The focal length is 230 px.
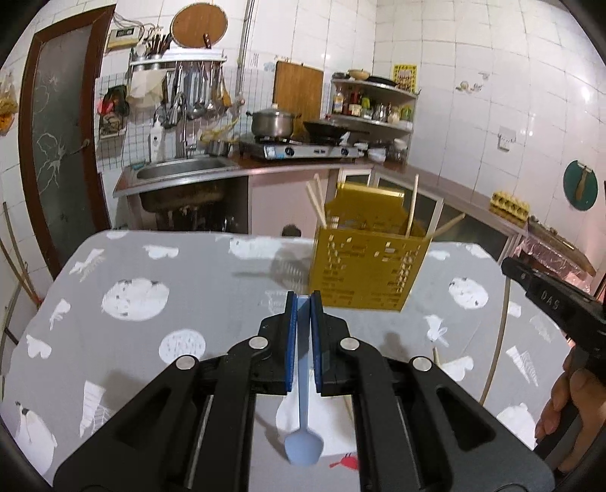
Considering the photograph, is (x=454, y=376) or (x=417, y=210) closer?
(x=454, y=376)

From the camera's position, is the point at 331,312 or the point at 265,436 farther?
the point at 331,312

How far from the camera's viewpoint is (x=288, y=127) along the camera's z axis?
47.75 inches

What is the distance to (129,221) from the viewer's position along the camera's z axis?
2.501 ft

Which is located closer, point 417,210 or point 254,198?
point 254,198

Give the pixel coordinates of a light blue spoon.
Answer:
(303, 446)

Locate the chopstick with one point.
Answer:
(500,340)

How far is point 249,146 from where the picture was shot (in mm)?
1209

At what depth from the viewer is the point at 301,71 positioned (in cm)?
142.9

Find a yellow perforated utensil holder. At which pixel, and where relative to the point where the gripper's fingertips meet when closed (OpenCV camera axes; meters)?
(365,265), offset (0.083, -0.003, 0.170)

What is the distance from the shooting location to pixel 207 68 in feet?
3.42

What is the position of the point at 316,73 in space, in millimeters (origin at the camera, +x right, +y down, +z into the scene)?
(108, -1323, 1498)

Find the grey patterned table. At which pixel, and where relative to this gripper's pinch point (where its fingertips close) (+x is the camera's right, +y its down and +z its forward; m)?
(152, 265), offset (-0.270, 0.009, 0.225)

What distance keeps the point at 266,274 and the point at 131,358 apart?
0.25 m

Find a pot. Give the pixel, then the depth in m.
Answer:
[272,121], 1.152 m

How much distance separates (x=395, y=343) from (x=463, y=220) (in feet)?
3.91

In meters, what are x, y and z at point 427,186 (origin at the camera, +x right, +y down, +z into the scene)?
(0.743, -0.329, 1.239)

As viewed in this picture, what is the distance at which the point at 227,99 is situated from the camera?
120.5 centimetres

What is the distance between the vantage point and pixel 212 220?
1445 millimetres

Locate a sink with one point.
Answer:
(181,170)

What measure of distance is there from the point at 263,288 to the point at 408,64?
224.0cm

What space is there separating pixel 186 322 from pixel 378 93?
6.937ft

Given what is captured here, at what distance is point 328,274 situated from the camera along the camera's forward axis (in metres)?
0.31
